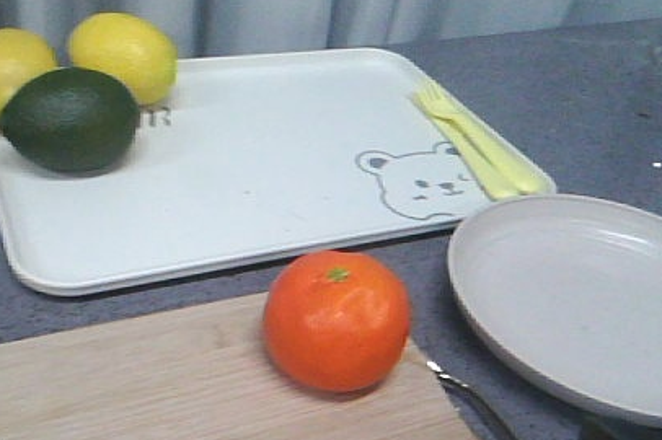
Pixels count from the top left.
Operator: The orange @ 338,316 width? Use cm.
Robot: 7.0 cm
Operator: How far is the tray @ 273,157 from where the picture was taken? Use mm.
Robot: 583 mm
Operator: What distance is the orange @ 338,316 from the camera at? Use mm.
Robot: 362 mm
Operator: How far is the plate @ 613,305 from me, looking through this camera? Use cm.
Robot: 48.9 cm
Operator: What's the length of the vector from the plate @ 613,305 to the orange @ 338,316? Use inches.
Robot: 8.5 in
